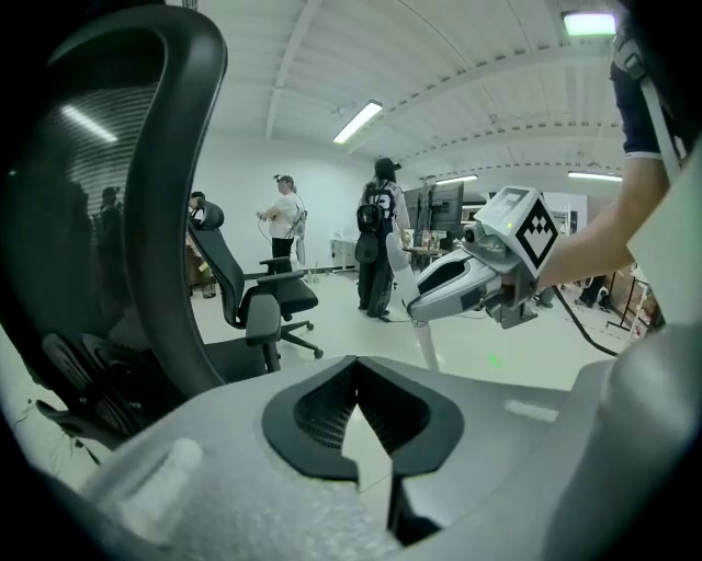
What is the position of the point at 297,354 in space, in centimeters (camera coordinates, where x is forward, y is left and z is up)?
(110.4, 40.2, -55.6)

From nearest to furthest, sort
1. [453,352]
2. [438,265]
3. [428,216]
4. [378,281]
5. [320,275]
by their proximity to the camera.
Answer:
[438,265] → [453,352] → [378,281] → [428,216] → [320,275]

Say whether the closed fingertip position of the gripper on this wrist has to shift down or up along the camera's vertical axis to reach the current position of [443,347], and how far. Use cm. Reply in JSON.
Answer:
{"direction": "down", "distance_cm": 53.1}

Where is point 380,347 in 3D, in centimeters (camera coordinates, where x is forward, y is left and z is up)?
(124.5, -21.1, -55.5)

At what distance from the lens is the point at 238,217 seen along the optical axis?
2.518 meters

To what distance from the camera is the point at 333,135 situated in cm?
264.0

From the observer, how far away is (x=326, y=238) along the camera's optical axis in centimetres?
348.9

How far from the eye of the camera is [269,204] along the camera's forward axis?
2.732 metres

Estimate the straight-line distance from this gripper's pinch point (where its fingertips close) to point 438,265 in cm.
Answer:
16.7

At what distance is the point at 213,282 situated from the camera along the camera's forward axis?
2.174 meters

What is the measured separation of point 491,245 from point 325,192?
3608mm

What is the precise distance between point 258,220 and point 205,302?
5.578 feet

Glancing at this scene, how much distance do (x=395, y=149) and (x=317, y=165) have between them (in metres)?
1.841

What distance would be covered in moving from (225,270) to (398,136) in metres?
3.706

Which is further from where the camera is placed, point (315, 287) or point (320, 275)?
point (320, 275)

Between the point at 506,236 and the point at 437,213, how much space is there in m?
2.433

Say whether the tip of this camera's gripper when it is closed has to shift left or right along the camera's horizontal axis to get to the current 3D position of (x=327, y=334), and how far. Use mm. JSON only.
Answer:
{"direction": "left", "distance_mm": 235}

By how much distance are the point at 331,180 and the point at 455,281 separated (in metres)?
3.743

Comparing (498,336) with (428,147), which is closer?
(498,336)

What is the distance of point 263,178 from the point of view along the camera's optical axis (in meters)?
2.548

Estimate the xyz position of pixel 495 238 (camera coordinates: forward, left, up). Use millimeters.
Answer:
(148, -157, 44)

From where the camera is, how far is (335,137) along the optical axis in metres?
2.270

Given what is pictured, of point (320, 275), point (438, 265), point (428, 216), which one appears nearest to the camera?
point (438, 265)

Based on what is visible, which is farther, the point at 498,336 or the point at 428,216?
the point at 428,216

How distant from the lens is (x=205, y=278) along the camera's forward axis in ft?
6.806

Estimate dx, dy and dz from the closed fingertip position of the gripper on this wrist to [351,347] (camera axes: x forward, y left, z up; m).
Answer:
(1.120, 0.022, -0.492)

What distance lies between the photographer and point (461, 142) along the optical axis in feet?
7.775
